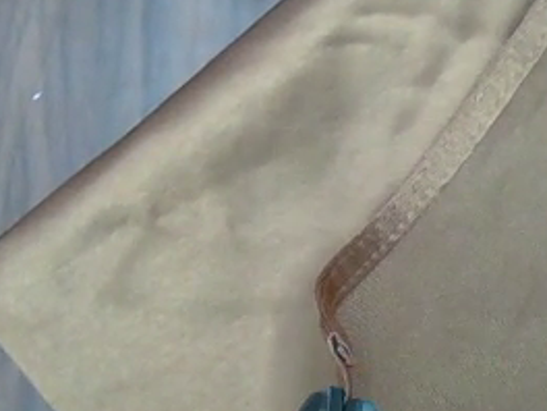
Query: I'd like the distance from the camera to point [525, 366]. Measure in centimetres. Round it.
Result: 18 cm
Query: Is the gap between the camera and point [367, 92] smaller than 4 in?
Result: no
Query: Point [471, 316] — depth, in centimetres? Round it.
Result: 19 cm
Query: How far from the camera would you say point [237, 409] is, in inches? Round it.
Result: 8 in
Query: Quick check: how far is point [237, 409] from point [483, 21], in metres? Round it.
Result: 0.11 m
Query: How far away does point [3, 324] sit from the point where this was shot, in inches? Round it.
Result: 8 in
